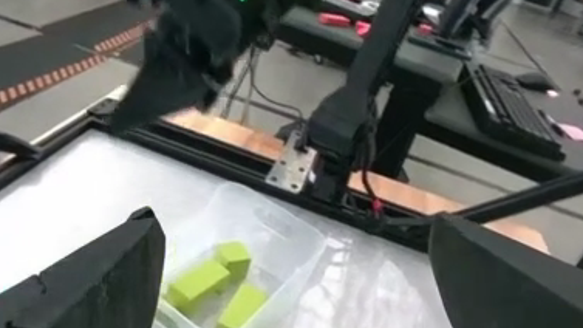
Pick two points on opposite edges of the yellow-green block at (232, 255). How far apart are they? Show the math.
Actual size ≈ 3.9 cm
Edges: (223, 243), (246, 272)
Size in pixels = √((246 - 223)² + (272 - 243)²) = 37 px
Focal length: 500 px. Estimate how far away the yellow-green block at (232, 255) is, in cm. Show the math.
Depth = focal length · actual size / size in pixels = 500 · 3.9 / 37 = 52.7 cm
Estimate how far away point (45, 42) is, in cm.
299.0
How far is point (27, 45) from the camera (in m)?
2.886
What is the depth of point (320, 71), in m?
3.585
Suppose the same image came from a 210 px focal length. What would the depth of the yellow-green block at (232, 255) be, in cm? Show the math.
Depth = focal length · actual size / size in pixels = 210 · 3.9 / 37 = 22.1 cm
